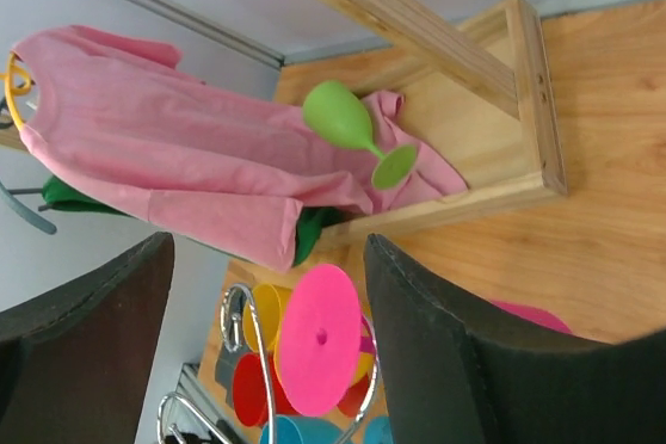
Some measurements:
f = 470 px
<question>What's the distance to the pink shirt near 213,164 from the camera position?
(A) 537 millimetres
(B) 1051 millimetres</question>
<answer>(A)</answer>
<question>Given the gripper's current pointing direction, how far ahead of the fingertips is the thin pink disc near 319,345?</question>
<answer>10 millimetres</answer>
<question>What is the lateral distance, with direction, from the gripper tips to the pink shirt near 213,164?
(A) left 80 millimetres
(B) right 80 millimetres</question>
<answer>(A)</answer>
